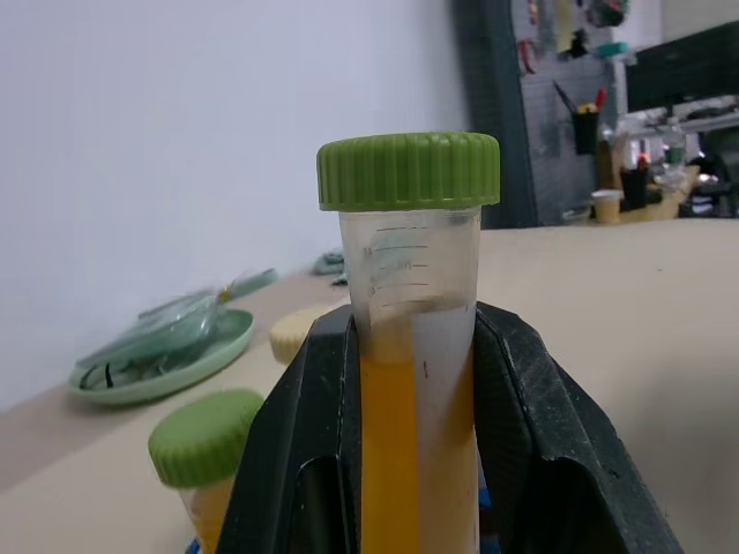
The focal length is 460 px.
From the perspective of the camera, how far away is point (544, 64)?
1216 mm

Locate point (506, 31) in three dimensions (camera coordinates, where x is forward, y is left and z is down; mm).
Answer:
(1096, -334, -616)

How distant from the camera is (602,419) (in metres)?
0.063

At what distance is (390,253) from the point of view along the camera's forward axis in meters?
0.080

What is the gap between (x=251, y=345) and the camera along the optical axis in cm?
51.9

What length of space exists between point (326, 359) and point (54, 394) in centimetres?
56.1

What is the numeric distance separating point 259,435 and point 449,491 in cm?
4.5

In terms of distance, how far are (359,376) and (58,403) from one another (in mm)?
525

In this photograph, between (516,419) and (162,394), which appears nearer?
(516,419)

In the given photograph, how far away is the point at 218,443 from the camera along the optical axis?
12.3 cm

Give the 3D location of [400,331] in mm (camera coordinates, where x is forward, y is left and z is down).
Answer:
(82, -5, 9)

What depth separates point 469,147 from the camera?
0.239ft

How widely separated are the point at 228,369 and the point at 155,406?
7.5 cm

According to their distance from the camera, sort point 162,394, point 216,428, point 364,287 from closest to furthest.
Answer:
1. point 364,287
2. point 216,428
3. point 162,394

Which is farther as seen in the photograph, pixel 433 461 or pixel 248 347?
pixel 248 347

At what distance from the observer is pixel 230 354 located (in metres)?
0.471

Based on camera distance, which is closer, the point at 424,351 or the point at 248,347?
the point at 424,351

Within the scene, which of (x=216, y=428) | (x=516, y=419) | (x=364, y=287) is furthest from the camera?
(x=216, y=428)

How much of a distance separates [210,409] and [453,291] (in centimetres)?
9.4

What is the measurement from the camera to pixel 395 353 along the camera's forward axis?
83 mm

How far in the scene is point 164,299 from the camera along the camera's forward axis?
624mm

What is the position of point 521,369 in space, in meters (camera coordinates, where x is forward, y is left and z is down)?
(0.070, -0.023, 0.013)

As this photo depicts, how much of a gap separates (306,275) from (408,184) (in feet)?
2.318
